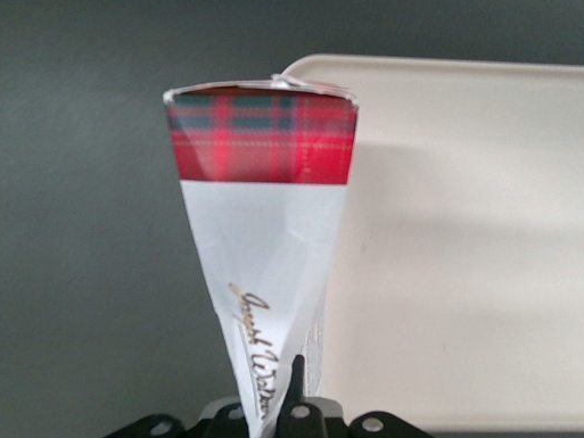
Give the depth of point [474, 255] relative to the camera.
~31.2 cm.
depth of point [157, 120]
~30.3 cm.
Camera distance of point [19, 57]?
~29.7 cm.
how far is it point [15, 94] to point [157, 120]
~9.4 cm.
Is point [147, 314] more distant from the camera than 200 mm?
Yes.
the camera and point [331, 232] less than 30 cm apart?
Yes.
